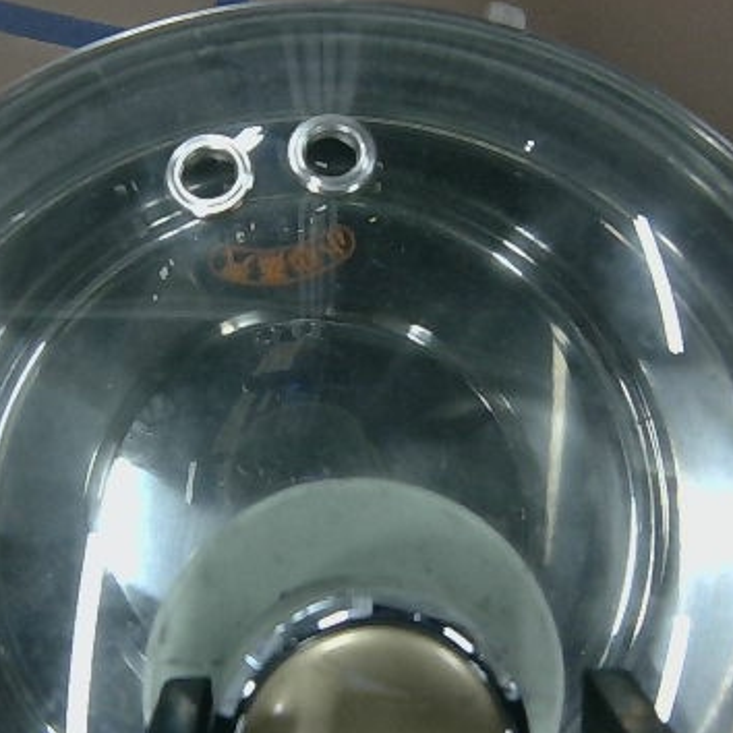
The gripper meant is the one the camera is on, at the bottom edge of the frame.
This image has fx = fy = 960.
Identify whether the lid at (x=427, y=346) is left or right of the gripper in the image.

Pretty sure it's right.

Looking through the wrist camera, do I go up or down to face the lid head-on?

Up, in its own frame.

Tell me how much farther the gripper must advance to line up with the lid.

Roughly 5.9 centimetres.

